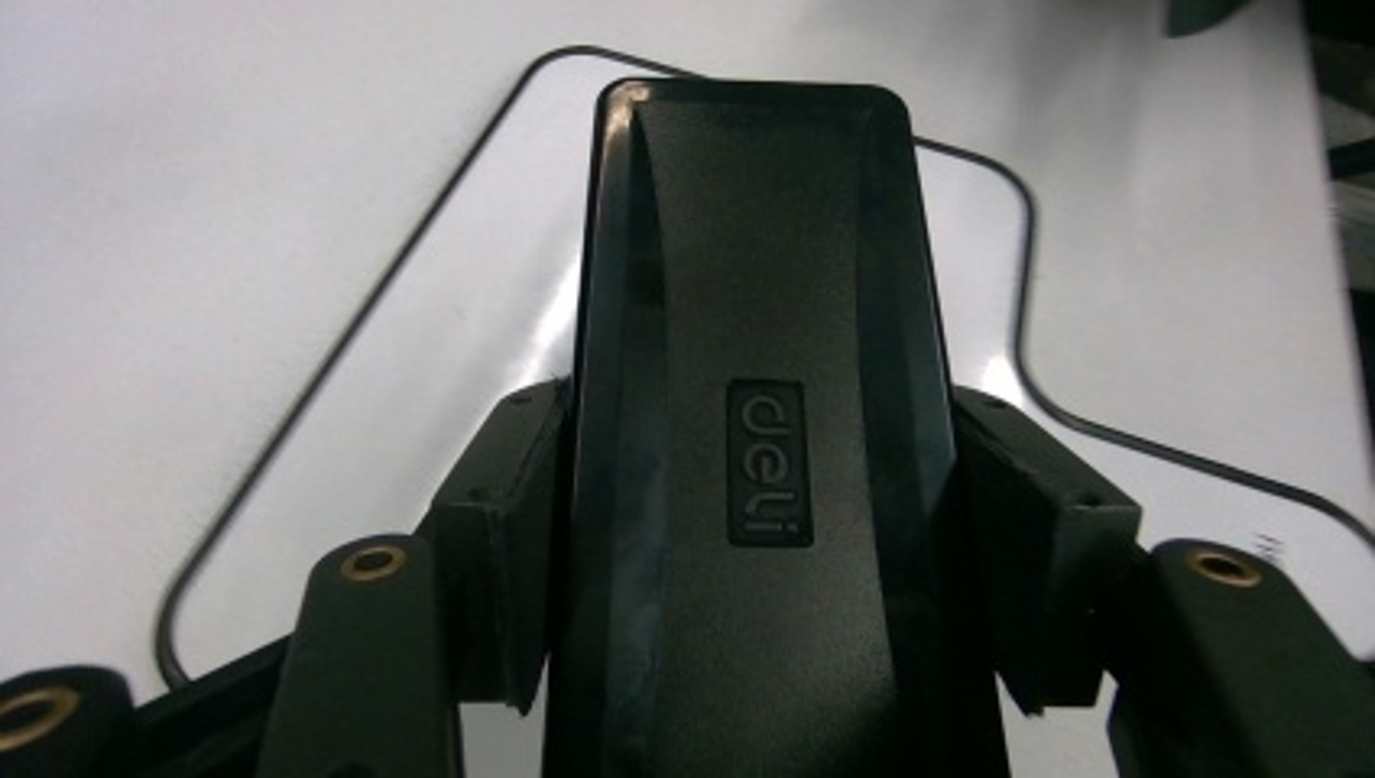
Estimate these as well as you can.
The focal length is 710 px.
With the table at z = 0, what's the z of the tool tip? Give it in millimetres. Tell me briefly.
The fingertips are 52 mm off the table.
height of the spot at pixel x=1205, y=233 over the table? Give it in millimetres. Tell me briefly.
The spot at pixel x=1205, y=233 is 0 mm above the table.
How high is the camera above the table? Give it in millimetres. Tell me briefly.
The camera is 155 mm above the table.
